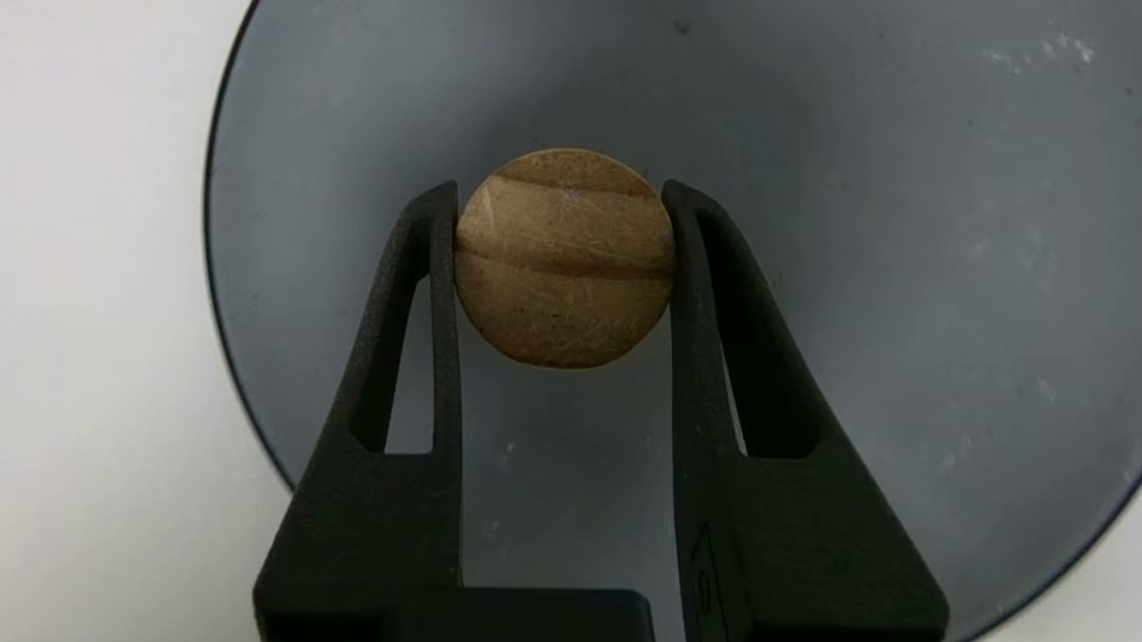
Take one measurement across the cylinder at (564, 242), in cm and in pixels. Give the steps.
True size ≈ 3.9 cm
Edge pixels: (564, 148), (564, 368)
Apparent size = 368 − 148 = 220 px
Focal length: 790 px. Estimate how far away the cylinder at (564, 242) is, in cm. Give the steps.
Depth = focal length × true size / apparent size = 790 × 3.9 / 220 = 14.0 cm
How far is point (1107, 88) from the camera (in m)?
0.18
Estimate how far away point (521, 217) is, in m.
0.13
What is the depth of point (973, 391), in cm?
18.6
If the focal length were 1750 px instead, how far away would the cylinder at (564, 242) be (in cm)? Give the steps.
Depth = focal length × true size / apparent size = 1750 × 3.9 / 220 = 31.0 cm
